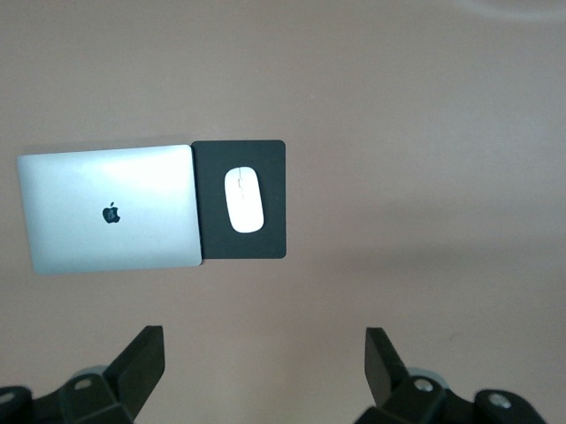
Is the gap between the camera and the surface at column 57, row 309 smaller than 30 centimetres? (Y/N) N.
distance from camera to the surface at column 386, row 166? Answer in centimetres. 59.6 centimetres.
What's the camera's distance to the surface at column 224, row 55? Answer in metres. 0.573 metres.
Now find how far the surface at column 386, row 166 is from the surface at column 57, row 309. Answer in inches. 25.5 inches.
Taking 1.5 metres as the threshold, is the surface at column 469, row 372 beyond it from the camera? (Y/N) N.
